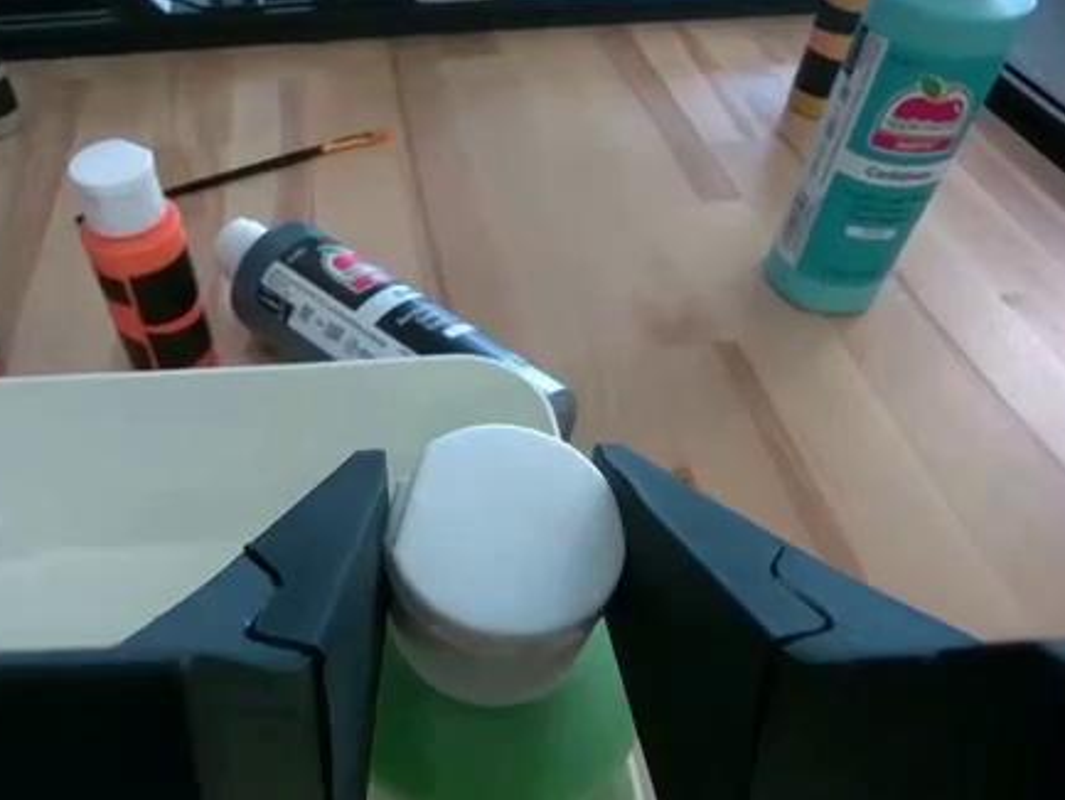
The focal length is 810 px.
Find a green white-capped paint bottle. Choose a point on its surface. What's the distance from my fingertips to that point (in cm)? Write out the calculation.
Where the fingertips would meet: at (509, 489), depth: about 10.9 cm
Green white-capped paint bottle: at (953, 6), depth: about 25.9 cm
Forward = object depth - fingertip depth = 25.9 - 10.9 = 15.0 cm
Right of the fingertips: about 16.0 cm
Down from the fingertips: about -13.2 cm
Straight-line distance = sqrt(forward^2 + right^2 + down^2) = sqrt(15.0^2 + 16.0^2 + (-13.2)^2) = 25.6 cm
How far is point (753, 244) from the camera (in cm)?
38.6
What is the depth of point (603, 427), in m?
0.310
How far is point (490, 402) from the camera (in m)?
0.222
